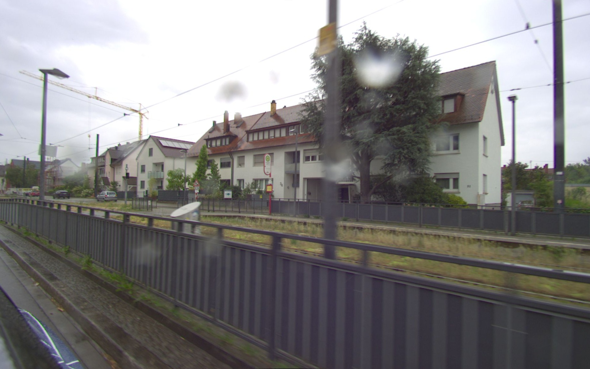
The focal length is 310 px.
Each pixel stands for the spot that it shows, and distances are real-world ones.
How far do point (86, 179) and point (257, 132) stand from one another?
52872 mm

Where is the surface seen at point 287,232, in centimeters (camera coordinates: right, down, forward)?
(-12, 184, 1186)

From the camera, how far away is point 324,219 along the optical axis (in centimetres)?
1472

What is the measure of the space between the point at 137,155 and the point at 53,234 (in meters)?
62.4

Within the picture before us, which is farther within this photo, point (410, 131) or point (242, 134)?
point (242, 134)

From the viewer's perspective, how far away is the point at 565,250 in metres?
7.56

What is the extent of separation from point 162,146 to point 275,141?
28.3 m

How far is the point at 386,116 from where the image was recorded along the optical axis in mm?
19060

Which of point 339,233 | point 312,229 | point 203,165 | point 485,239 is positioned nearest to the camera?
point 485,239

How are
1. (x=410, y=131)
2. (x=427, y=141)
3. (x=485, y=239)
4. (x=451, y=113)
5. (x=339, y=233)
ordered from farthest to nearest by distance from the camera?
(x=451, y=113)
(x=427, y=141)
(x=410, y=131)
(x=339, y=233)
(x=485, y=239)

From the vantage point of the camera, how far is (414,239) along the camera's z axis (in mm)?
9947

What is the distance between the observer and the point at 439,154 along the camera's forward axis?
73.9 ft

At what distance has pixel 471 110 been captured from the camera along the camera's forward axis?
21550 mm

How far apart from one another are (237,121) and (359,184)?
24.6m

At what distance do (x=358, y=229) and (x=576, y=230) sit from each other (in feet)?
21.3

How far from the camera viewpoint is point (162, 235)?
1097 centimetres

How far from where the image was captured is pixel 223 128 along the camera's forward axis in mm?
44342

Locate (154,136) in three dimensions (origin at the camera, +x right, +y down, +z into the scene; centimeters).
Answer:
(-2423, -808, 5461)

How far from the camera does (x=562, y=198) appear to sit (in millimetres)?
13903

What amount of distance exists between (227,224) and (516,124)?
39.0 ft

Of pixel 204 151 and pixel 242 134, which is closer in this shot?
pixel 204 151

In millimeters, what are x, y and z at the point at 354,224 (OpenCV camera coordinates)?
(2469, 1544, 11821)
